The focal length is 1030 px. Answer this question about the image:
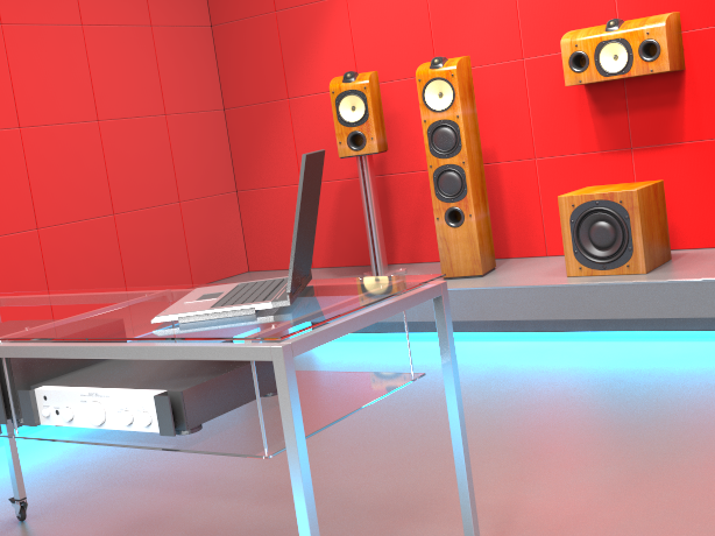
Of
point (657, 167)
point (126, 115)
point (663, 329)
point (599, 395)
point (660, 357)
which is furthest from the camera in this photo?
point (126, 115)

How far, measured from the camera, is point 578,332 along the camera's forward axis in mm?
4552

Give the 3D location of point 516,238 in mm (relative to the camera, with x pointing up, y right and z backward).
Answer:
(153, 821, -5318)

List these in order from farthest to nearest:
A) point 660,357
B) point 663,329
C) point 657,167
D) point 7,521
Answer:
point 657,167 → point 663,329 → point 660,357 → point 7,521

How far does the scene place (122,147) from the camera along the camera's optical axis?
5588mm

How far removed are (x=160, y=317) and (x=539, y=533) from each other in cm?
109

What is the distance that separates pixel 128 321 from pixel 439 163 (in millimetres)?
2950

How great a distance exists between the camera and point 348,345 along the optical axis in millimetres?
4986

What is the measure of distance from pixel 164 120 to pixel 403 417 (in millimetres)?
2901

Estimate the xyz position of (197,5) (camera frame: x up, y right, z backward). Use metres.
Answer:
(1.55, -0.95, -6.11)

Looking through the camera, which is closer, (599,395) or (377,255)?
(599,395)

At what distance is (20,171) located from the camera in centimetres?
504

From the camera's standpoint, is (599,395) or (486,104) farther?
(486,104)

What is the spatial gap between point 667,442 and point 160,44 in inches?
155

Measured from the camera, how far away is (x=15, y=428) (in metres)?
2.18

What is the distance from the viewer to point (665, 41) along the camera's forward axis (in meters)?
4.48

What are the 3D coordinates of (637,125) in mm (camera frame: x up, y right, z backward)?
(674, 1324, -4851)

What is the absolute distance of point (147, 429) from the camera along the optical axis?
6.47 ft

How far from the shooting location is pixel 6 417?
7.21 ft

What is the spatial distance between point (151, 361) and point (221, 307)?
1.20 feet

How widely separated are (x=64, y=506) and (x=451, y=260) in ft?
7.60

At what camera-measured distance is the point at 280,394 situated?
5.60 ft

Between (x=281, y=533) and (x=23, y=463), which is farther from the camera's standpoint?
(x=23, y=463)
